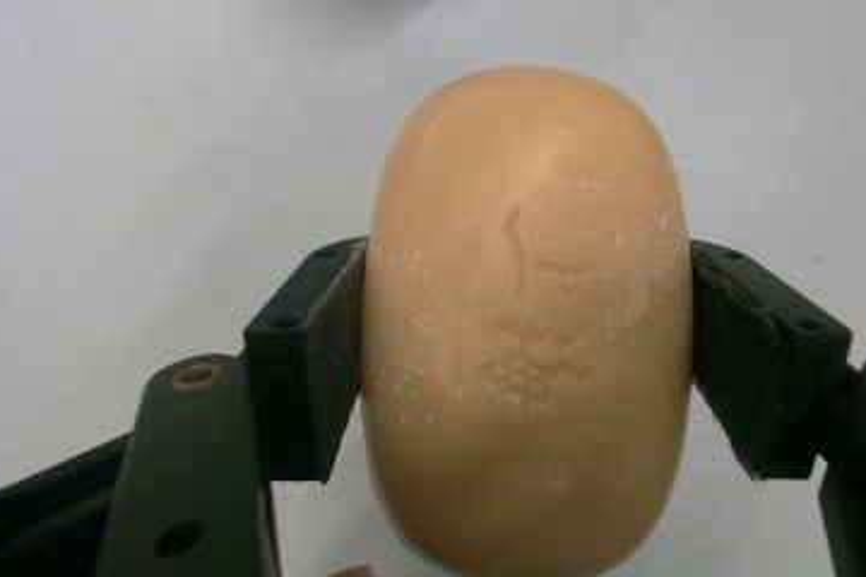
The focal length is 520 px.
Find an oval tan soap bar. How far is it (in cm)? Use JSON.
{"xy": [528, 294], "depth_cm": 8.1}
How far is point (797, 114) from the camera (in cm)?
19.8
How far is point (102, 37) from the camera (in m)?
0.19
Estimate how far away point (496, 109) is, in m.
0.09
